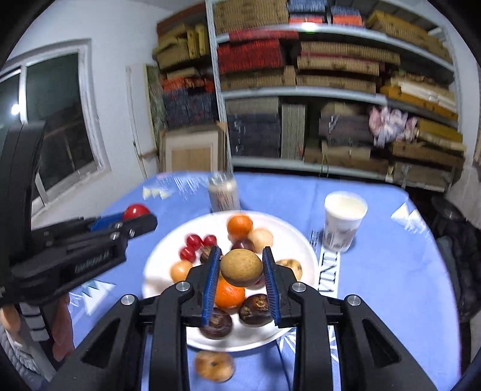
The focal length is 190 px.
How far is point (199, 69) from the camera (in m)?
1.413
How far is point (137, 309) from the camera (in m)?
0.062
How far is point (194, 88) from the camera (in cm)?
137.0
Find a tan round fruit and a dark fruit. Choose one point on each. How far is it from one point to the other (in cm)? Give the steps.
Tan round fruit: at (241, 268), depth ≈ 11.1 cm
Dark fruit: at (219, 326), depth ≈ 17.9 cm
Gap in the image plane ≈ 10.3 cm
Depth gap = 17.9 − 11.1 = 6.8 cm
Total distance = √(gap in the image plane² + depth gap²) = √(10.3² + 6.8²) = 12.3 cm
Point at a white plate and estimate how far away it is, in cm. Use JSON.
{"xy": [289, 242], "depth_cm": 29.3}
